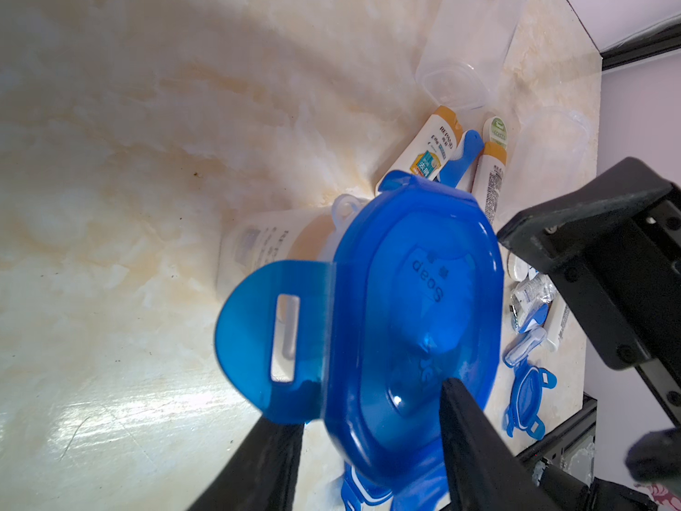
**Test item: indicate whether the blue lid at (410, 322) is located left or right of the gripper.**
Right

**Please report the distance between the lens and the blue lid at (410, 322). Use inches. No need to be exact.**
4 inches

